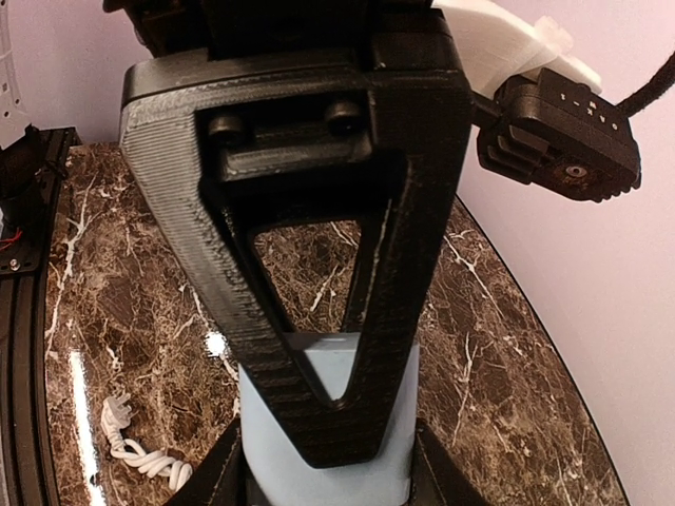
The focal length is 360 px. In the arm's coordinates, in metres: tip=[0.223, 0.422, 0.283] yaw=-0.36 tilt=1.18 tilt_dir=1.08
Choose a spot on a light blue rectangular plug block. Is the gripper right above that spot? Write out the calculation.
Light blue rectangular plug block: at (385, 453)
Where the gripper would land: (328, 437)
Error right in the picture ~ 0.006 m
Error up in the picture ~ -0.008 m
Picture right, in the arm's axes = (cos(yaw), sin(yaw)) = (cos(-0.36), sin(-0.36)) = (0.936, -0.352)
Picture up, in the arm's axes = (-sin(yaw), cos(yaw)) = (0.352, 0.936)
Move = error right * picture right + error up * picture up = 0.006 * (0.936, -0.352) + (-0.008) * (0.352, 0.936) = (0.003, -0.010) m
Target = tip + move = (0.223, 0.422) + (0.003, -0.010) = (0.226, 0.412) m
Distance to move = sqrt(0.003**2 + (-0.010)**2) = 0.010 m
Lined up (within 0.02 m)? 0.010 < 0.02, so yes
